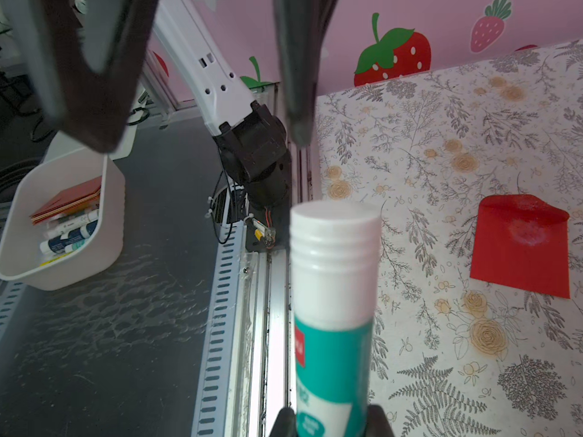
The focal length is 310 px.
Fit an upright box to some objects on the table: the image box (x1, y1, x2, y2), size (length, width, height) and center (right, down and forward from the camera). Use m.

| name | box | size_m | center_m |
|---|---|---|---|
| red envelope | [470, 195, 570, 298] | [0.107, 0.107, 0.022] | [0.285, 0.028, 0.345] |

